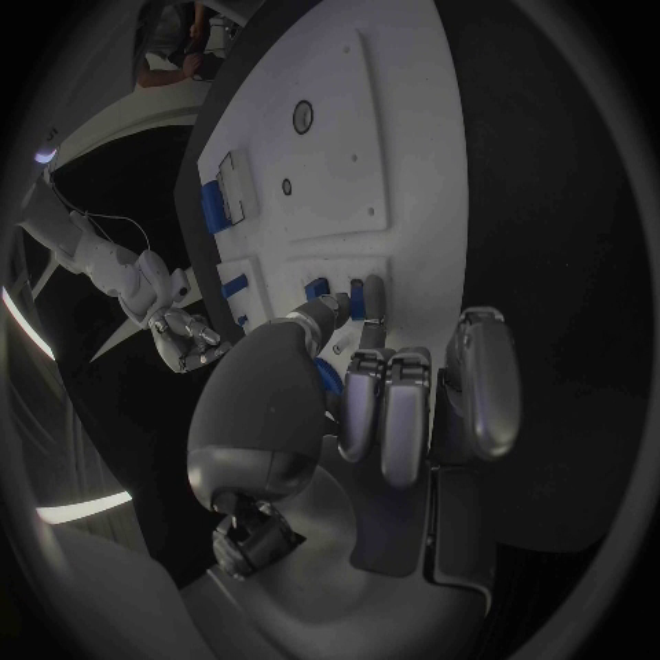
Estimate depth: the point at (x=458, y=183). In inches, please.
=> 3.1
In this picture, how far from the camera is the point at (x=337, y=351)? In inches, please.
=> 7.2
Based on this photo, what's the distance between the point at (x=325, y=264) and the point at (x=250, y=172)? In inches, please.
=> 5.1
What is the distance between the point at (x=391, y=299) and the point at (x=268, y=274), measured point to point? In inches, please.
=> 6.3
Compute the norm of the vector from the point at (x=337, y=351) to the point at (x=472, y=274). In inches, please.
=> 5.0
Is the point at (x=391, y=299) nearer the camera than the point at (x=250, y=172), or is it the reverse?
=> point at (x=391, y=299)
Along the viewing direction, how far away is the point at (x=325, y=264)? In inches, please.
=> 6.1
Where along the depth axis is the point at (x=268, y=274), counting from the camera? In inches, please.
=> 9.0
